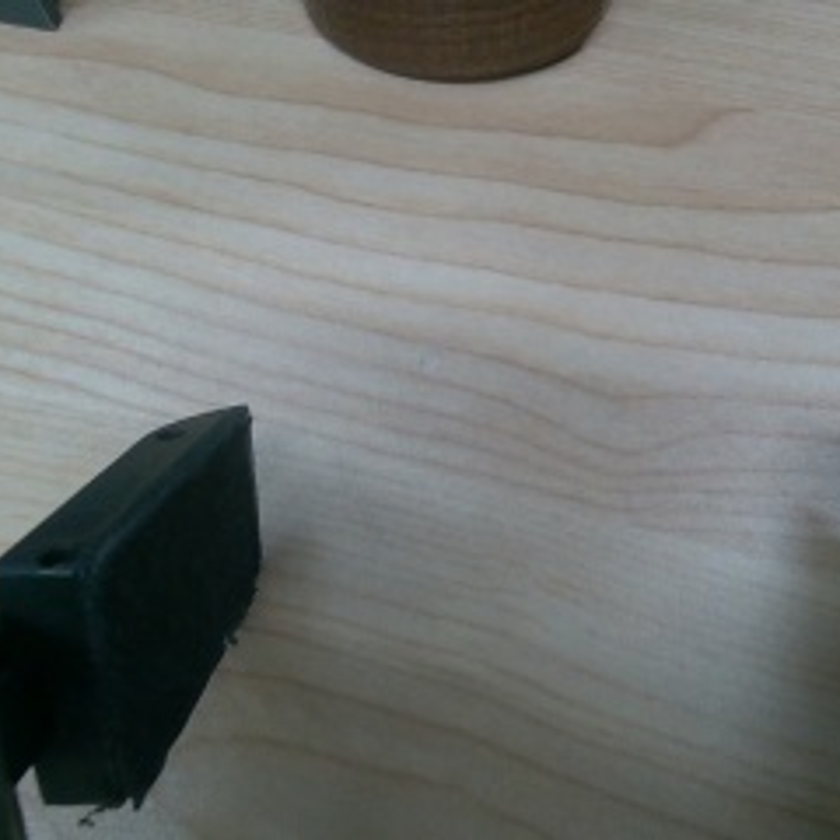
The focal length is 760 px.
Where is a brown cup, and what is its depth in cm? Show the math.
Location: (428, 40)
Endpoints: (330, 40), (582, 40)
Apparent size = 582 - 330 = 252 px
Actual size ≈ 4.8 cm
Depth = focal length · actual size / apparent size = 760 · 4.8 / 252 = 14.5 cm
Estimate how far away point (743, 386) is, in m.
0.114
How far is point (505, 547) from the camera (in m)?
0.103
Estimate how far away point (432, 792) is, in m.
0.089
